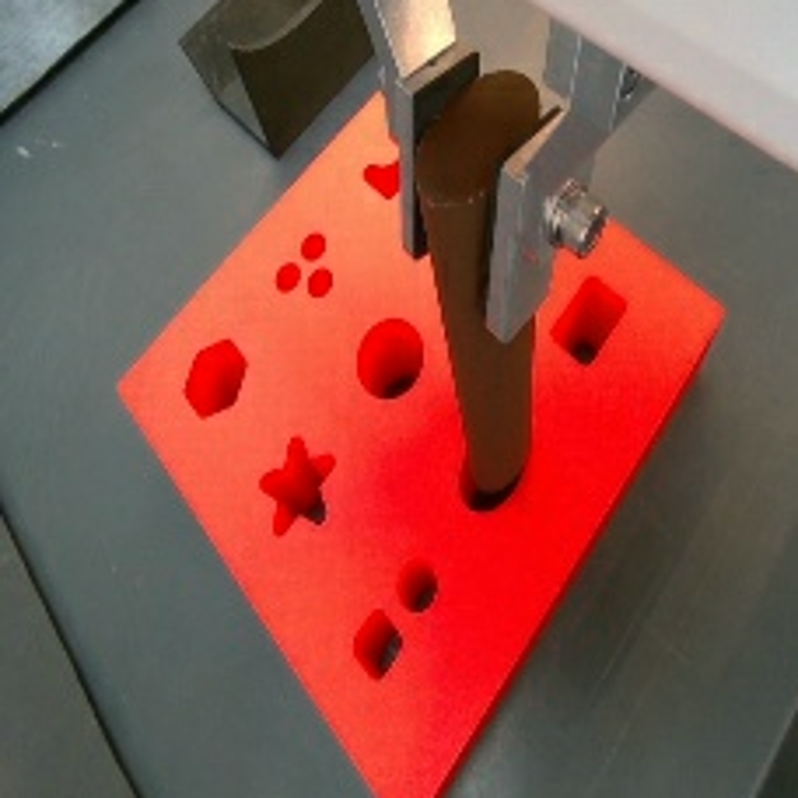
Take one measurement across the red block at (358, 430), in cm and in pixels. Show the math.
Actual size ≈ 23.4 cm
Edge pixels: (176, 319), (576, 564)
Size in pixels = √((576 − 176)² + (564 − 319)²) = 469 px
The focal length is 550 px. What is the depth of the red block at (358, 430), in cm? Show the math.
Depth = focal length × actual size / size in pixels = 550 × 23.4 / 469 = 27.4 cm
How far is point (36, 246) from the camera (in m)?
0.411
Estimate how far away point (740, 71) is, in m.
0.062
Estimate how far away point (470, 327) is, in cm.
15.5
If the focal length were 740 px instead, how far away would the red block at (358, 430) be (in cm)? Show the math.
Depth = focal length × actual size / size in pixels = 740 × 23.4 / 469 = 36.9 cm
